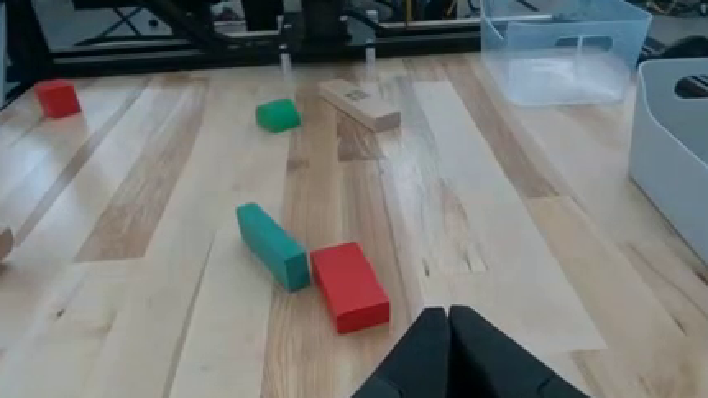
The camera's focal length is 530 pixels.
Query: If you convert top-origin pixel y to y-up coordinates using y' = height - y, which has the smaller y', the red block at [344, 275] or the small green block at [278, 119]?
A) the small green block
B) the red block
Result: B
Query: Which wording, closer to or farther from, turns 'the small green block at [278, 119] is ___ the lens than the red block at [344, 275]' into a correct statement?
A) closer to
B) farther from
Result: B
